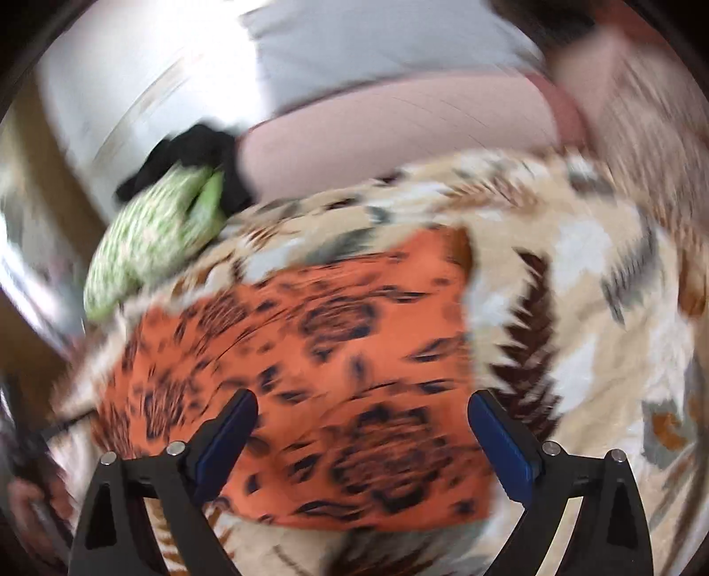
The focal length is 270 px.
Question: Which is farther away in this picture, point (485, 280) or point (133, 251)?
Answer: point (133, 251)

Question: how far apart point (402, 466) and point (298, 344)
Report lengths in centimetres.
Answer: roughly 13.1 centimeters

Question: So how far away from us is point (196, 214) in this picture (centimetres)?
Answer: roughly 45.3 centimeters

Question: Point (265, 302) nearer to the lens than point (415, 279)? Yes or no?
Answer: no

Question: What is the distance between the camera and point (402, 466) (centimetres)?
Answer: roughly 13.8 centimeters

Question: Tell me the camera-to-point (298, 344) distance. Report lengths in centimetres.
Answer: roughly 22.5 centimeters

